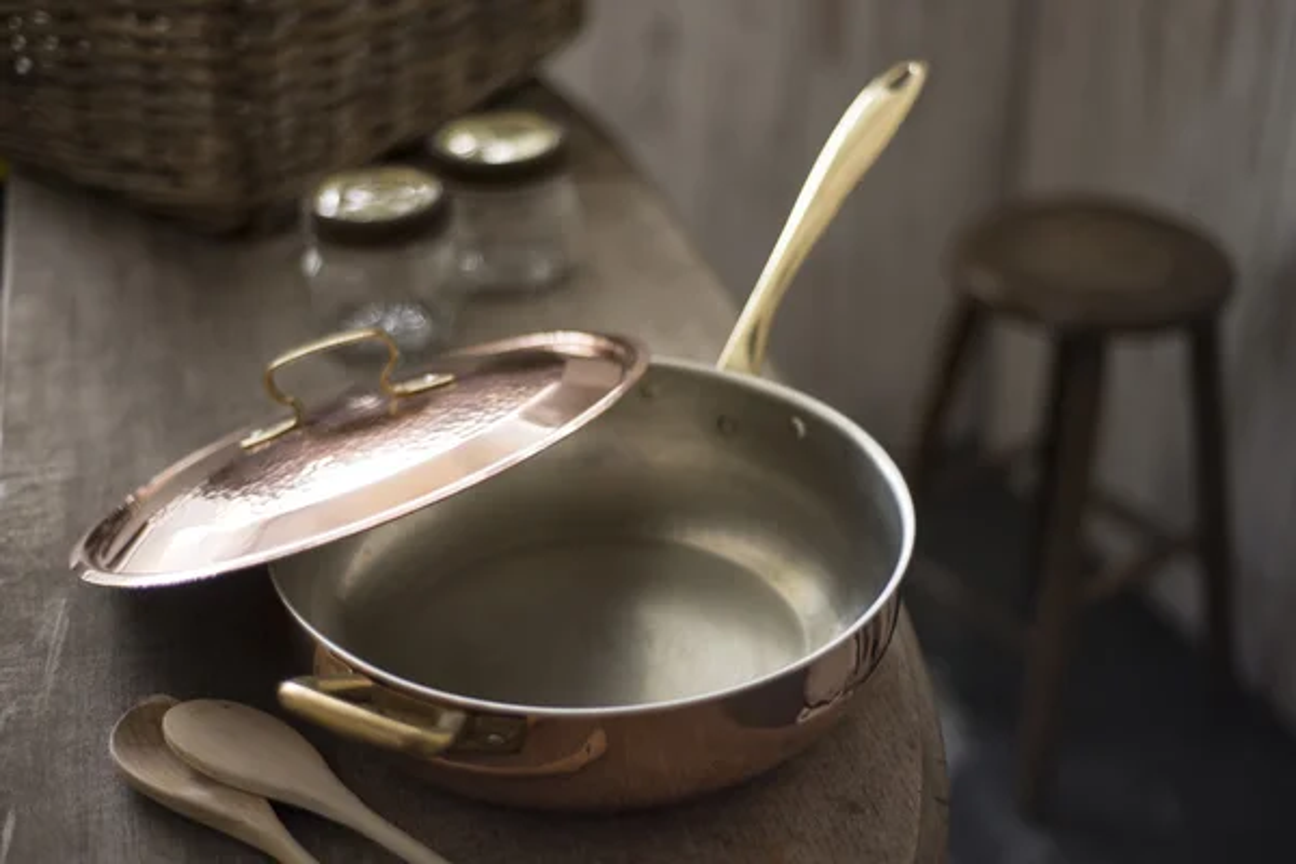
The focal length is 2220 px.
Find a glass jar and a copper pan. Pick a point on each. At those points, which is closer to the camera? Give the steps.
Glass jar: at (383, 255), depth ≈ 131.7 cm
Copper pan: at (629, 575), depth ≈ 116.3 cm
Compare the depths: 116.3 < 131.7
Answer: copper pan
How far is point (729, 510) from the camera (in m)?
1.199
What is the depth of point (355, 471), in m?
1.038
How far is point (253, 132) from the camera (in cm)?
140.5
